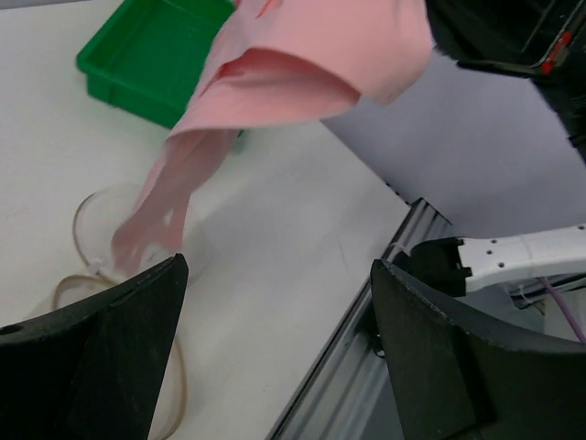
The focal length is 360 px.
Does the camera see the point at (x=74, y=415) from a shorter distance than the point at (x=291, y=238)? yes
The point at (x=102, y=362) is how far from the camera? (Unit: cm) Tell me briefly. I'd say 8.5 centimetres.
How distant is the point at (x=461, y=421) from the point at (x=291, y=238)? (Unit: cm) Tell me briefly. That's roughly 50.2 centimetres.
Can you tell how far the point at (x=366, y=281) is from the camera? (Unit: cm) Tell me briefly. Depth: 60.4 centimetres.
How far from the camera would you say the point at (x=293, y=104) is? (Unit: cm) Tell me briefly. Looks like 16.8 centimetres.
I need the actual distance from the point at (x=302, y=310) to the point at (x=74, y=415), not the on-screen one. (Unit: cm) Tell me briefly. It's about 45.5 centimetres.
